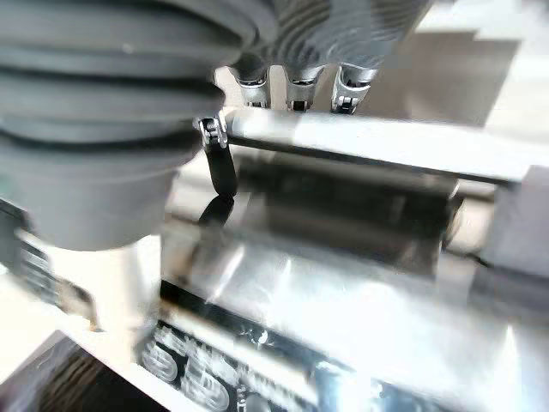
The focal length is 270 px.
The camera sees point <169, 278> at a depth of 5.6 in.
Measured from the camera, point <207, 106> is 2.6 in away.
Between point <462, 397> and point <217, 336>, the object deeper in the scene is point <217, 336>.
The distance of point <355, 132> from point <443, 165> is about 1.5 in.
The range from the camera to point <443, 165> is 4.5 in.
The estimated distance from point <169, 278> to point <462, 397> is 5.3 in.
